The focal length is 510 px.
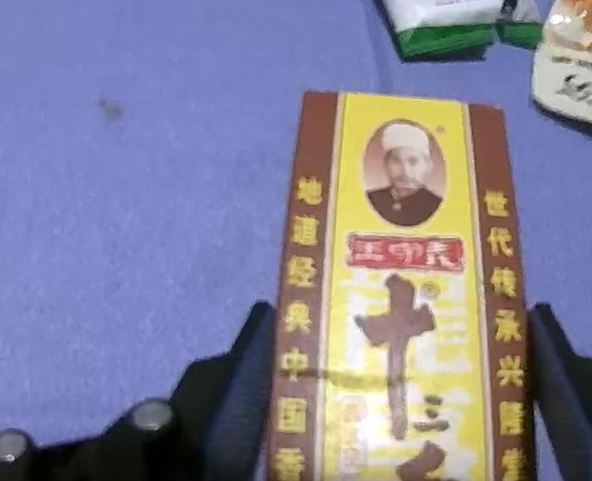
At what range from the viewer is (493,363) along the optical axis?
104 millimetres

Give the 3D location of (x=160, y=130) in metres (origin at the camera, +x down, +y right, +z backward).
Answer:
(-0.033, -0.043, -0.154)

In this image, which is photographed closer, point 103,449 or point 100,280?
point 103,449

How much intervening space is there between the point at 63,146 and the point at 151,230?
41mm

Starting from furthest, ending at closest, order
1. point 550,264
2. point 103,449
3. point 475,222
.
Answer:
point 550,264
point 475,222
point 103,449

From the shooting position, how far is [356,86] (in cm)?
17.8

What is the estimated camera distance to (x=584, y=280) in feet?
0.51

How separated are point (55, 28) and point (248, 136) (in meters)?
0.09

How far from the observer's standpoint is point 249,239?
0.467 ft

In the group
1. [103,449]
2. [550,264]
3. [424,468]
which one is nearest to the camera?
[103,449]

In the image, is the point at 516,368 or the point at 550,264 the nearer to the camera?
the point at 516,368

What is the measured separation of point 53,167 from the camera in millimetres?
141

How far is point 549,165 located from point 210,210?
0.13 metres

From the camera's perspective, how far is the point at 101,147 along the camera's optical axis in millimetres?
147

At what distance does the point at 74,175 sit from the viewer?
14.1 centimetres

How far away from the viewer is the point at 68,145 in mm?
146

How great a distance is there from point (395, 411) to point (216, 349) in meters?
0.05

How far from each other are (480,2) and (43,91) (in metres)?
0.17

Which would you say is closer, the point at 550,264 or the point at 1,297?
the point at 1,297

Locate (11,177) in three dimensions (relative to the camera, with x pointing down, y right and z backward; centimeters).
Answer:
(-1.6, -8.7, -13.7)

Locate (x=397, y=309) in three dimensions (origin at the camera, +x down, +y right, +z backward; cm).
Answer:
(1.5, 2.2, -11.1)

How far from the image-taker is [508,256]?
11.5cm

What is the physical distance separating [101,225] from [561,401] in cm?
12.0
